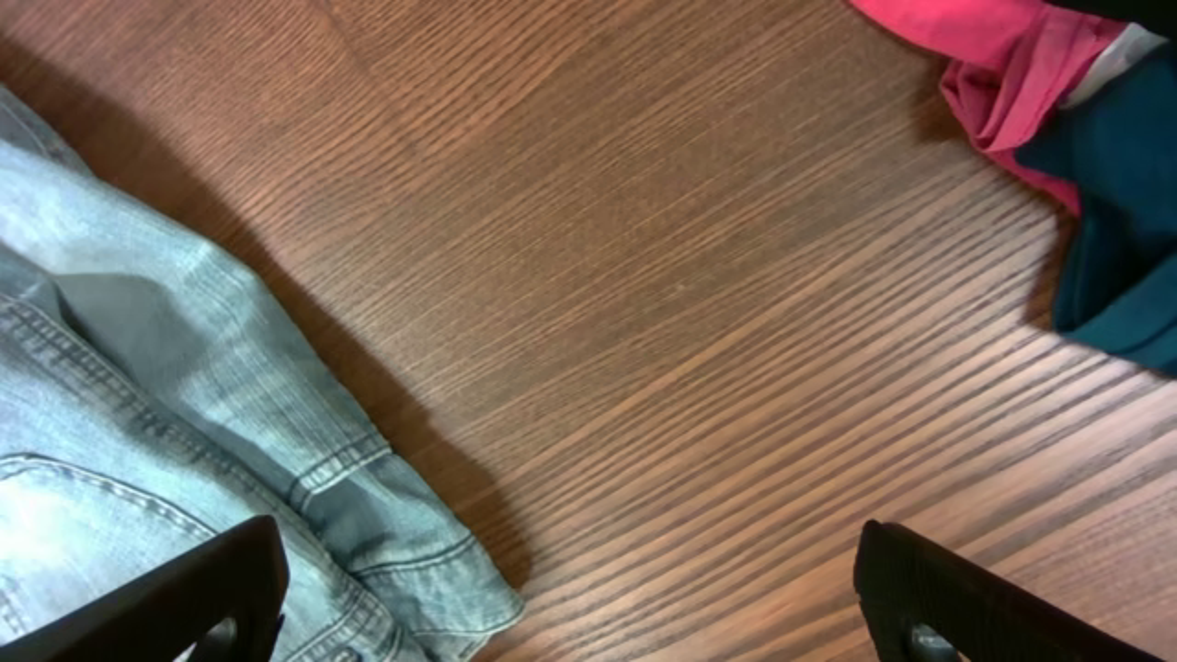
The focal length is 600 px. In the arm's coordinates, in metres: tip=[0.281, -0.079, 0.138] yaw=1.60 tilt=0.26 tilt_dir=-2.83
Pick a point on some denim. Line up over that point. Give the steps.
Denim: pixel (186, 425)
Where the gripper would land: (613, 349)
Gap right in the image: about -0.169 m
Gap up in the image: about -0.029 m
Image right, in the arm's axes = (cos(yaw), sin(yaw)) = (cos(1.60), sin(1.60)) = (-0.029, 1.000)
Image up, in the arm's axes = (-sin(yaw), cos(yaw)) = (-1.000, -0.029)
Move = gap right * image right + gap up * image up = -0.169 * (-0.029, 1.000) + (-0.029) * (-1.000, -0.029) = (0.034, -0.168) m
New position = tip + move = (0.281, -0.079) + (0.034, -0.168) = (0.315, -0.247) m
Length of the move = sqrt(0.034^2 + (-0.168)^2) = 0.171 m
Lined up to begin with (within 0.02 m)? 0.171 >= 0.02, so no
